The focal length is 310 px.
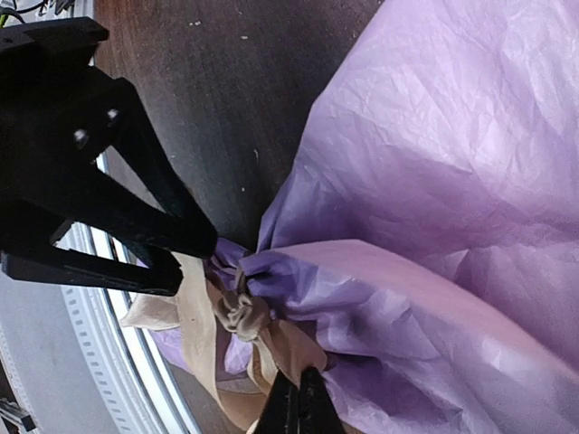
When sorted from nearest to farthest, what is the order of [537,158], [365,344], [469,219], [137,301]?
1. [537,158]
2. [469,219]
3. [365,344]
4. [137,301]

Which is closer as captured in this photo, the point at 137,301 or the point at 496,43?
the point at 496,43

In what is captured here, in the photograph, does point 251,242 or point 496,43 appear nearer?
point 496,43

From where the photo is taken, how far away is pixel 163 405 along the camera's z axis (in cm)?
21.7

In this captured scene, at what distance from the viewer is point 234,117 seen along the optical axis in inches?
7.40

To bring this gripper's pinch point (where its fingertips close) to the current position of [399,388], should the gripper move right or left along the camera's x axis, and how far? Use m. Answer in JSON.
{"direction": "right", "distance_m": 0.042}

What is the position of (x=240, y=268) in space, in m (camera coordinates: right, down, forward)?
(-0.023, 0.023, 0.127)

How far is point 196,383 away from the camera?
0.204m

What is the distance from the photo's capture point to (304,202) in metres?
0.119

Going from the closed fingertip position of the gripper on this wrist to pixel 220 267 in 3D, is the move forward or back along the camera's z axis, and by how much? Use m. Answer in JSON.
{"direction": "forward", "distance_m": 0.051}

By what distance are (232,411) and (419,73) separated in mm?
170

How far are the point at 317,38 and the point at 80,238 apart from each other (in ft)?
0.865

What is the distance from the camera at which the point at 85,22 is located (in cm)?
8.2

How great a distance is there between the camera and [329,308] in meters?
0.108

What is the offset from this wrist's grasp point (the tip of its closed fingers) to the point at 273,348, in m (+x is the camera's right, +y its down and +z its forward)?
(-0.009, -0.009, 0.006)

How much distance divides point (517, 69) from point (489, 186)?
34mm

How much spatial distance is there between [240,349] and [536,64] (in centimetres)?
16.1

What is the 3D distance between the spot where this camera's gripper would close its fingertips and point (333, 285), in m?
0.034

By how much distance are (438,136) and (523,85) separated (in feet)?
0.096

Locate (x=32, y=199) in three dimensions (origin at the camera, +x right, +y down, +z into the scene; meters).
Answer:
(-0.075, -0.004, 0.065)

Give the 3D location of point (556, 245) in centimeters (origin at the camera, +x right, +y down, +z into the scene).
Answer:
(8.2, 1.0, 7.1)

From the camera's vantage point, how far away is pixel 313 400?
6.9 cm

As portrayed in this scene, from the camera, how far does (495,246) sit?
0.086 m

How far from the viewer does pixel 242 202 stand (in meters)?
0.187

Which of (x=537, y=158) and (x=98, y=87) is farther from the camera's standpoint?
(x=98, y=87)

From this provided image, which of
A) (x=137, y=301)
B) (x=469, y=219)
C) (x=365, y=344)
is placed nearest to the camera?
(x=469, y=219)

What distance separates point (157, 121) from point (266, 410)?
21.0 cm
